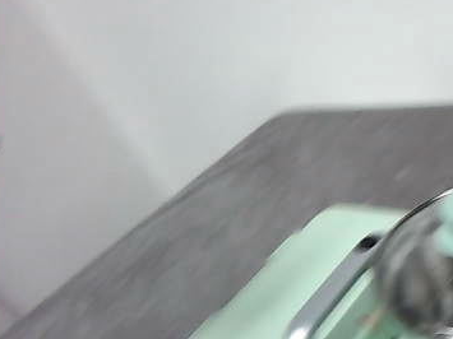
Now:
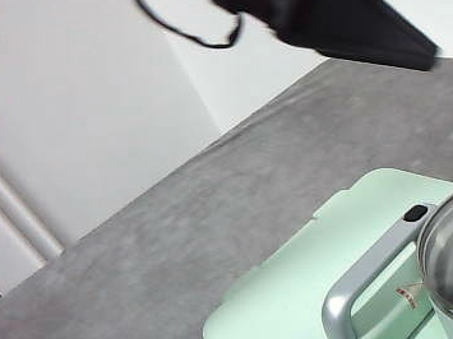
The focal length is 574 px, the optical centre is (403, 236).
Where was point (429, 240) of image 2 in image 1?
[383, 265]
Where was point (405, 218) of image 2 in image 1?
[358, 248]
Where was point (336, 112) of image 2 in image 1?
[285, 163]
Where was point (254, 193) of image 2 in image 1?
[208, 247]
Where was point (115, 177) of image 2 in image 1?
[62, 250]
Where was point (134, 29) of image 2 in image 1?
[76, 101]
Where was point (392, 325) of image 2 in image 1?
out of view
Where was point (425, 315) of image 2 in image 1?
out of view
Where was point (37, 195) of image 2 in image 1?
out of view
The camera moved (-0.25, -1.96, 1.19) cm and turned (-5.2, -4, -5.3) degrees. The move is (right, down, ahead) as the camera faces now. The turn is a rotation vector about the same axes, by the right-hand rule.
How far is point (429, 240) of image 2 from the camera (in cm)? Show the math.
Match in image 1: (383, 265)
Lens distortion: small
With the camera's turn undone = (383, 265) rotated by (5.2, 4, 5.3) degrees = (423, 213)
Disparity in y = 213 - 240 = -27 px
Pixels from centre = 213 - 236 = -23 px
Depth = (focal length * move down - pixels from centre * move ahead) / disparity = (574 * (-1.96) - (-23) * 1.19) / (-27) = (-1125.04 - (-27.37)) / (-27) = -1097.67 / (-27) = 40.7 cm
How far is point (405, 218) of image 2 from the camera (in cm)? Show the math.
Match in image 1: (358, 248)
Lens distortion: small
With the camera's turn undone = (358, 248) rotated by (5.2, 4, 5.3) degrees = (400, 194)
Disparity in y = 194 - 218 = -24 px
Pixels from centre = 194 - 236 = -42 px
Depth = (focal length * move down - pixels from centre * move ahead) / disparity = (574 * (-1.96) - (-42) * 1.19) / (-24) = (-1125.04 - (-49.98)) / (-24) = -1075.06 / (-24) = 44.8 cm
